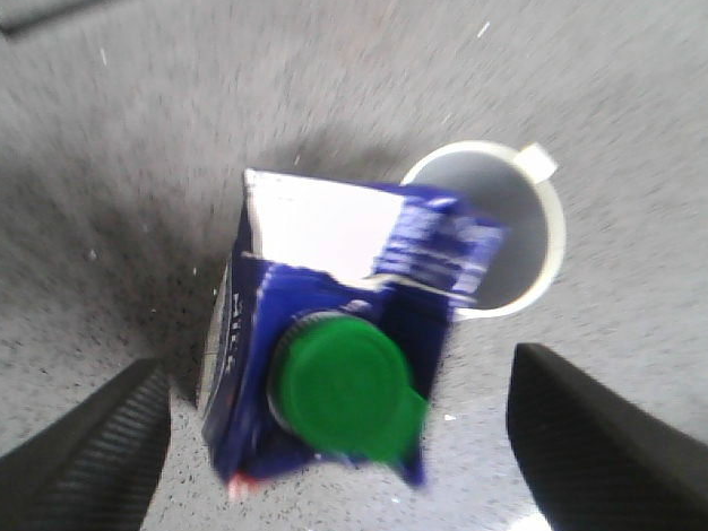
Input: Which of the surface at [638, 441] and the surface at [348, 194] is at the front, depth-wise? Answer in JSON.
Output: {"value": "surface at [638, 441]"}
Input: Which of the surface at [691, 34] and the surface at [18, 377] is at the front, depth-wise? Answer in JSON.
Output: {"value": "surface at [18, 377]"}
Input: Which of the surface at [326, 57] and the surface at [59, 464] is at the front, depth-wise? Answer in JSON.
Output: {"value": "surface at [59, 464]"}
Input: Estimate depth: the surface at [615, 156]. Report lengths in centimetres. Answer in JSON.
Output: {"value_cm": 39.5}
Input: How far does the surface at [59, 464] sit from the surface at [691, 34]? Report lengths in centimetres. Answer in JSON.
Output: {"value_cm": 51.1}
